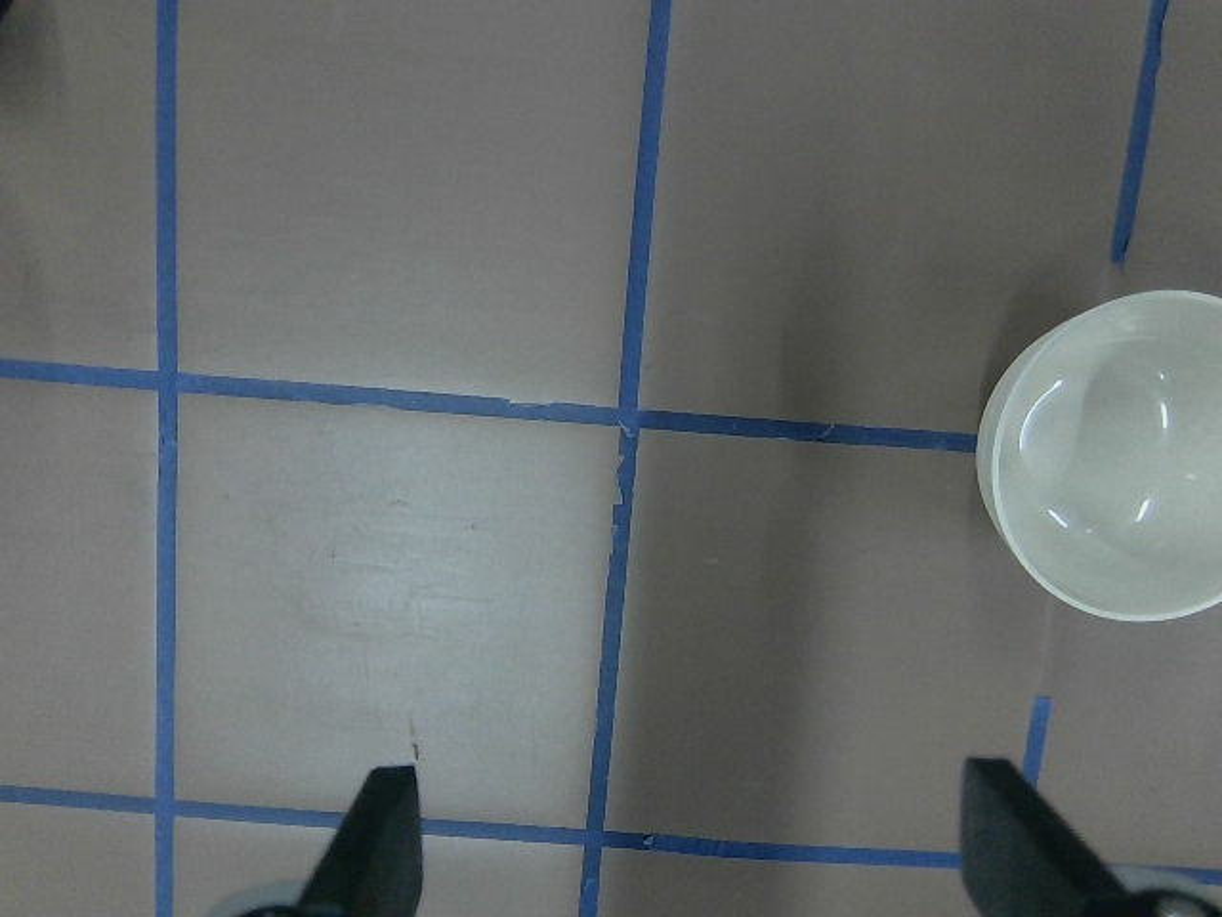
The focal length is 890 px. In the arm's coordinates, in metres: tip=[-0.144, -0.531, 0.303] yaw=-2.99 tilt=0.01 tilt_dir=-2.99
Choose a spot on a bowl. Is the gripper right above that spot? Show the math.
Bowl: at (1100, 425)
Spot straight below the gripper: (635, 505)
Gap right in the picture ≈ 0.242 m
Gap up in the picture ≈ 0.036 m
Picture right, in the arm's axes = (cos(yaw), sin(yaw)) = (cos(-2.99), sin(-2.99)) = (-0.989, -0.151)
Picture up, in the arm's axes = (-sin(yaw), cos(yaw)) = (0.151, -0.989)
Move = gap right × picture right + gap up × picture up = 0.242 × (-0.989, -0.151) + 0.036 × (0.151, -0.989) = (-0.234, -0.072) m
Target = tip + move = (-0.144, -0.531) + (-0.234, -0.072) = (-0.378, -0.603) m
Length of the move = √((-0.234)² + (-0.072)²) = 0.245 m
Lined up (within 0.02 m)? 0.245 ≥ 0.02, so no
